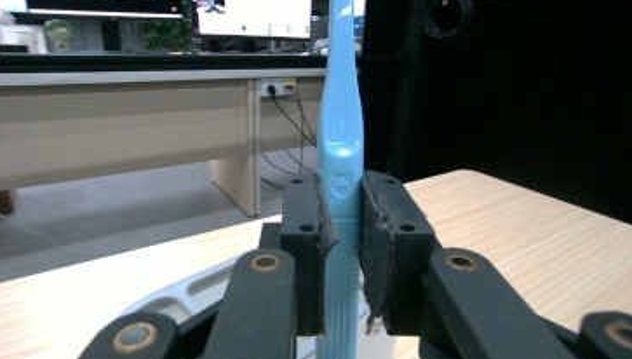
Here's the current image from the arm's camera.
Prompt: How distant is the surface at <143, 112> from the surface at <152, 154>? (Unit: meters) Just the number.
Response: 0.16

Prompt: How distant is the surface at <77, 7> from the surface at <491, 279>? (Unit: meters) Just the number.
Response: 1.89

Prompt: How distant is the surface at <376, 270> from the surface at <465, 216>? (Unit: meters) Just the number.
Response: 0.48

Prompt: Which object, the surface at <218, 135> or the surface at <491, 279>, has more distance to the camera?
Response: surface at <218, 135>

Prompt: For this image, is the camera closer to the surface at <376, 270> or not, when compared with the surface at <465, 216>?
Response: Yes.

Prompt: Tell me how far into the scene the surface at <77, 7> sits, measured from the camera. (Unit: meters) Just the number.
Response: 1.50

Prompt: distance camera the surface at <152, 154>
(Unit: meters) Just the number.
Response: 1.43

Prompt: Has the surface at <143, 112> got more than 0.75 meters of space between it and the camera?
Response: Yes.

